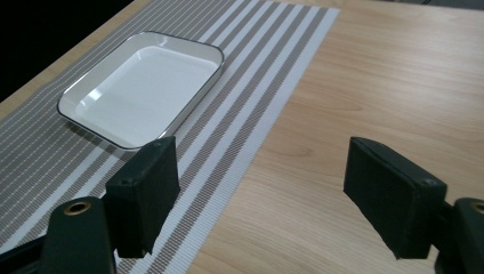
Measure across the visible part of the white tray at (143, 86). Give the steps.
Real size ≈ 14.8 cm
Edges: (97, 133), (189, 41)
Size in pixels = √((189 - 97)² + (133 - 41)²) = 130 px
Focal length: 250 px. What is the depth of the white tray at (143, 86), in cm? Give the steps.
Depth = focal length · real size / size in pixels = 250 · 14.8 / 130 = 28.5 cm
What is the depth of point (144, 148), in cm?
8.6
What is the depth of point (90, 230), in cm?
5.6
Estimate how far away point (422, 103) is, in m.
0.22
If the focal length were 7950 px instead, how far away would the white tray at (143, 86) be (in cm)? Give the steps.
Depth = focal length · real size / size in pixels = 7950 · 14.8 / 130 = 905.1 cm
